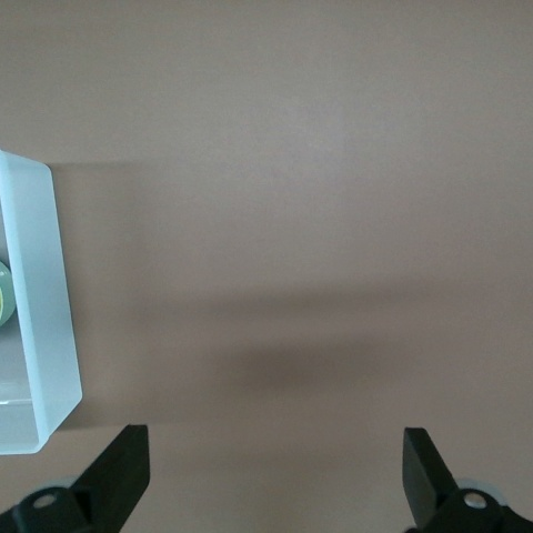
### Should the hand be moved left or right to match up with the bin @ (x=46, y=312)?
left

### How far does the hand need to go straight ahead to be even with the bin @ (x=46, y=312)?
32 centimetres

